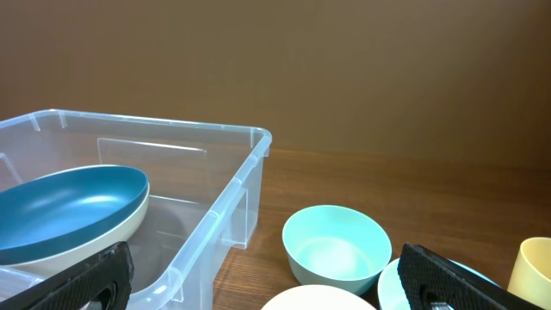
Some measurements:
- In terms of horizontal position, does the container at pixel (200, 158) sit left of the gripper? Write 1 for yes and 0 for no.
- 1
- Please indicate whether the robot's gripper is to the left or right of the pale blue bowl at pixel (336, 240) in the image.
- left
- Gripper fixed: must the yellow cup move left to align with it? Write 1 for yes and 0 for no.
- 1
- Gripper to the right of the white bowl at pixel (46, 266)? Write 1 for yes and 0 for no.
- 1
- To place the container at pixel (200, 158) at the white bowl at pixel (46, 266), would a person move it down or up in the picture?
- down
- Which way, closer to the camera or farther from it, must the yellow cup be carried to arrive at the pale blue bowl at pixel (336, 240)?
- farther
